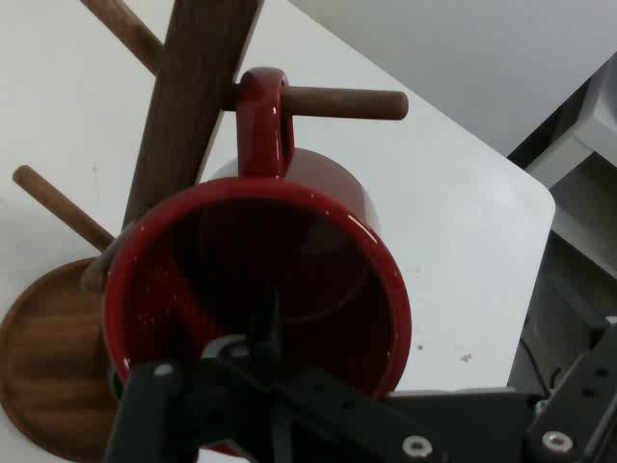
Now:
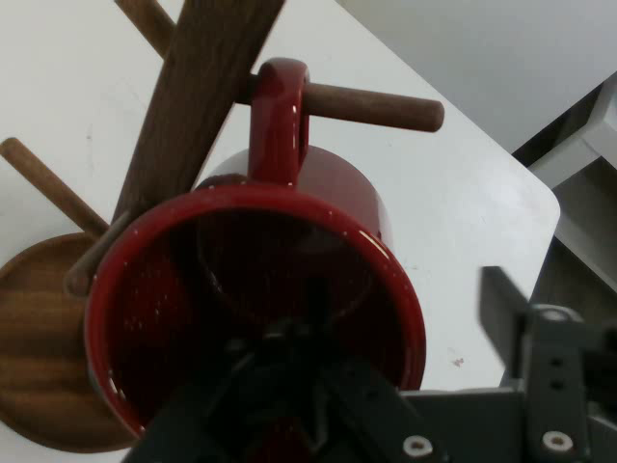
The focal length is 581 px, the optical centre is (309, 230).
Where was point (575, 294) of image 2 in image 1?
[585, 291]
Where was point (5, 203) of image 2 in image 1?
[19, 236]
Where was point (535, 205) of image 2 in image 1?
[530, 202]
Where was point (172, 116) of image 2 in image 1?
[167, 127]
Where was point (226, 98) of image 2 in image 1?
[213, 106]
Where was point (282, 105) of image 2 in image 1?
[264, 108]
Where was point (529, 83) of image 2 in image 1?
[517, 86]
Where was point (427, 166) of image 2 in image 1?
[421, 172]
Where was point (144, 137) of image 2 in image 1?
[143, 149]
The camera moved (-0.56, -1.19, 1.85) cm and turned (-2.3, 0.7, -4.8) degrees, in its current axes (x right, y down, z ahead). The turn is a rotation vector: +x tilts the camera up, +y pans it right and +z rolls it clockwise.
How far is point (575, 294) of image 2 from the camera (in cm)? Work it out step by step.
Same point in image 1: (585, 291)
Lens distortion: small
With the camera's turn undone = (585, 291) rotated by (2.3, -0.7, 4.8) degrees = (570, 290)
Shift in x = 570 - 575 = -5 px, too small to triangulate
Depth ≈ 175.6 cm
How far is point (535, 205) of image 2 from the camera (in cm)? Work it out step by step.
Same point in image 1: (530, 202)
Lens distortion: small
With the camera's turn undone = (530, 202) rotated by (2.3, -0.7, 4.8) degrees = (525, 197)
Shift in x = 525 - 535 = -10 px
Pixels from centre = 525 - 309 = 216 px
Depth = (focal length × move right - pixels from centre × move ahead) / shift = (581 × (-0.56) - 216 × 1.85) / (-10) = (-325.36 - 399.6) / (-10) = -724.96 / (-10) = 72.5 cm
